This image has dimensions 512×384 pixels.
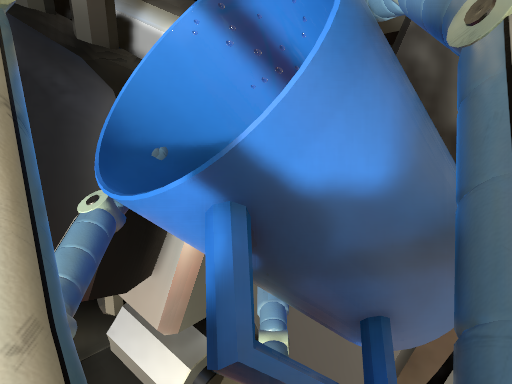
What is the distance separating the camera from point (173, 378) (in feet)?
2.146

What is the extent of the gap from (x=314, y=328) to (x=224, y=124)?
26.1 centimetres

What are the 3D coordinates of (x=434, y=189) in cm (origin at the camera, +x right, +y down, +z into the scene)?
(5.9, -0.1, 14.6)

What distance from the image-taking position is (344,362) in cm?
39.0

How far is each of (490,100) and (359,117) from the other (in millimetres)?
55

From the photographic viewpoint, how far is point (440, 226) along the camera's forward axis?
0.501ft

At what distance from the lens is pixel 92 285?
1.589 ft

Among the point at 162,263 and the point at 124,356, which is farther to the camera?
the point at 124,356

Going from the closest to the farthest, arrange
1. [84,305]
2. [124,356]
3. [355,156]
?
1. [355,156]
2. [124,356]
3. [84,305]

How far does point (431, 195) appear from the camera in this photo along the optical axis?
0.477ft

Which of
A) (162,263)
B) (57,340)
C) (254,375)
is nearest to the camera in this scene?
(57,340)

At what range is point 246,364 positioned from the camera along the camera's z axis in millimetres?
93

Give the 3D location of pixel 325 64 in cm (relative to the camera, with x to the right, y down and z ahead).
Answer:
(1.6, -3.0, 10.3)

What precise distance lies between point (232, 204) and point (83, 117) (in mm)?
362

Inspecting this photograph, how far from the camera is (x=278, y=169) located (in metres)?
0.109

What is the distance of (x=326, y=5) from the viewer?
15.8cm

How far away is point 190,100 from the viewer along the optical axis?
0.192 m

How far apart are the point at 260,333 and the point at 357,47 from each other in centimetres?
12.8

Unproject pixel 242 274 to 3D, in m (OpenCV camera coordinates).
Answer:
(-0.003, 0.019, 0.103)

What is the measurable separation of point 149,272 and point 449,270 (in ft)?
1.474

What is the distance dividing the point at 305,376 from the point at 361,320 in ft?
0.231

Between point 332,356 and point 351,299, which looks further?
point 332,356

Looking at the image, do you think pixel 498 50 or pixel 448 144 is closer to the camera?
pixel 498 50
